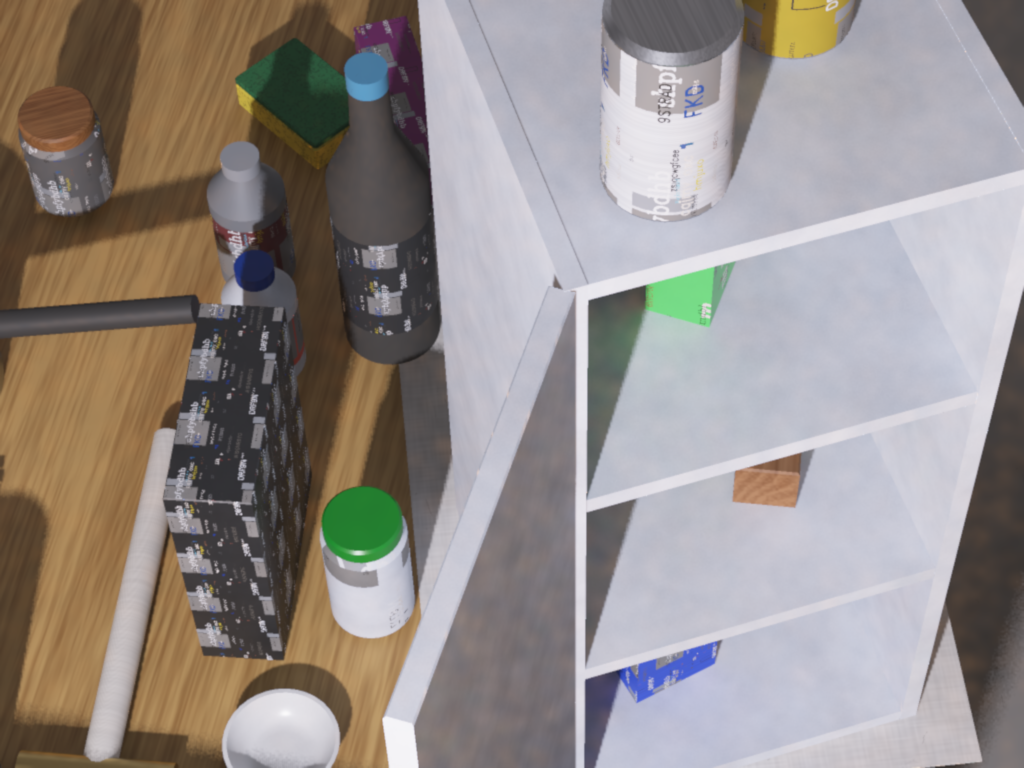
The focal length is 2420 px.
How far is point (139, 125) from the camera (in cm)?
205.1
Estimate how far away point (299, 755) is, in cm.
170.7
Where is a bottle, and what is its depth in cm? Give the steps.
Position in the image: (249, 210)
Edge pixels: (211, 217), (287, 206)
Span in the image = sqrt((287 - 211)^2 + (217 - 206)^2) = 77 px
Actual span ≈ 5.9 cm
Depth = focal length * actual span / span in the image = 2420 * 5.9 / 77 = 185.4 cm
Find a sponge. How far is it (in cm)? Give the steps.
Position in the image: (298, 100)
Edge pixels: (272, 131), (328, 65)
Span in the image = sqrt((328 - 272)^2 + (131 - 65)^2) = 87 px
Actual span ≈ 7.4 cm
Depth = focal length * actual span / span in the image = 2420 * 7.4 / 87 = 205.8 cm
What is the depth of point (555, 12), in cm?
128.8
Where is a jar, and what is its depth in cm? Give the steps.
Position in the image: (65, 151)
Edge pixels: (48, 87), (80, 215)
Span in the image = sqrt((80 - 48)^2 + (215 - 87)^2) = 132 px
Actual span ≈ 10.9 cm
Depth = focal length * actual span / span in the image = 2420 * 10.9 / 132 = 199.8 cm
